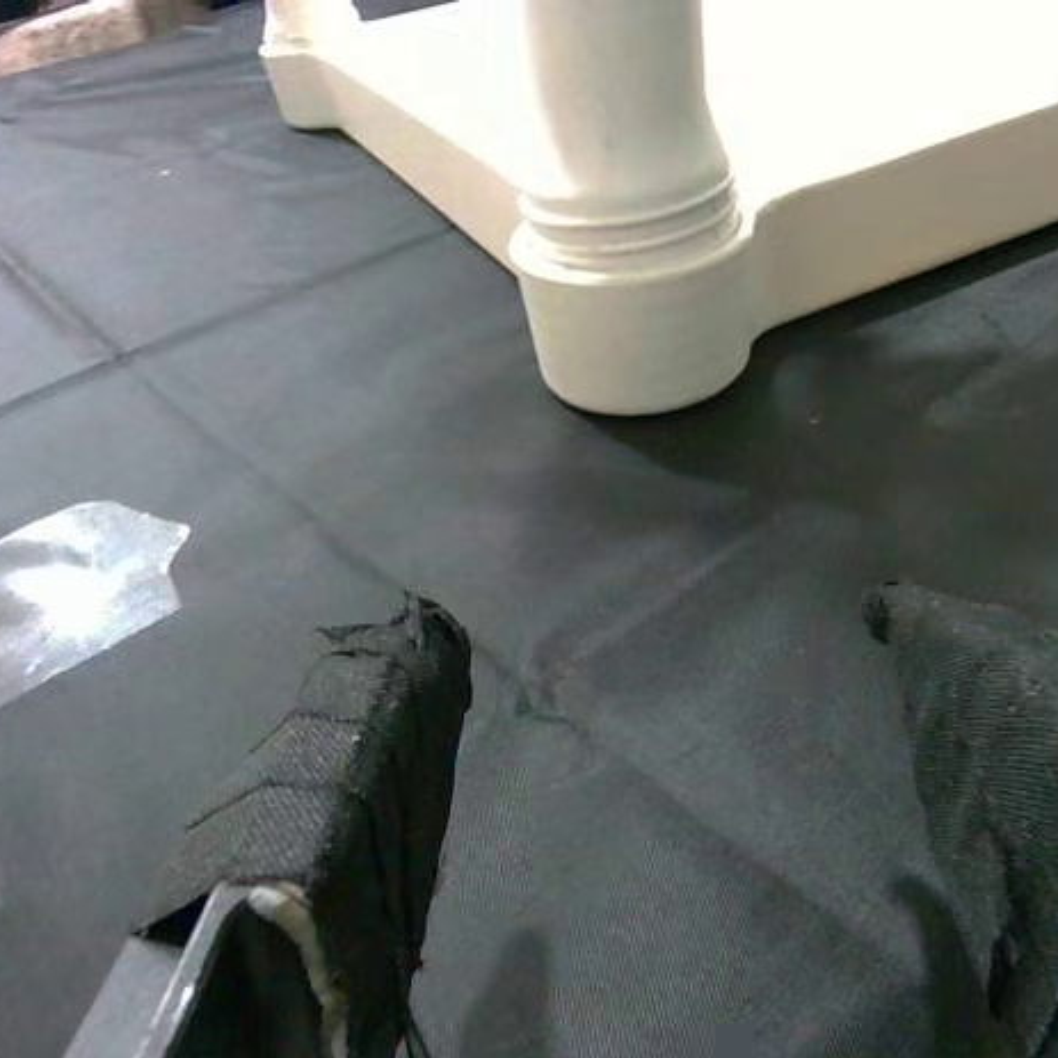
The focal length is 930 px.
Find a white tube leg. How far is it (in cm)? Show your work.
Position in the image: (629, 252)
Endpoints: (522, 206), (739, 206)
Size in the image = 739 − 522 = 217 px
Actual size ≈ 4.6 cm
Distance from the camera = focal length × actual size / size in the image = 930 × 4.6 / 217 = 19.7 cm
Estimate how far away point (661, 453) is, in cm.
20.7
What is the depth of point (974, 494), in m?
0.182
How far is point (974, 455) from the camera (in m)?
0.191
